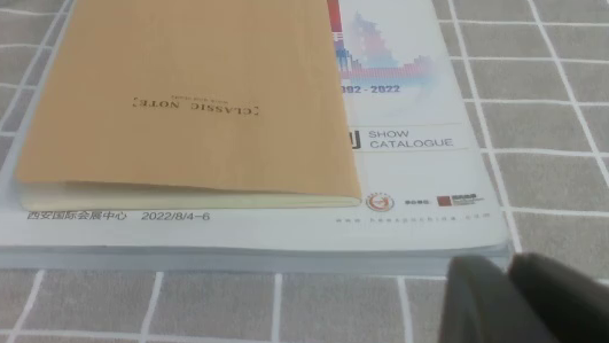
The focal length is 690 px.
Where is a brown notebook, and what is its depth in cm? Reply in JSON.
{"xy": [192, 96], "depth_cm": 32.3}
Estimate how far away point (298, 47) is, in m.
0.359
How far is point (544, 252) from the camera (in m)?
0.282
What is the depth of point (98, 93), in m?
0.322
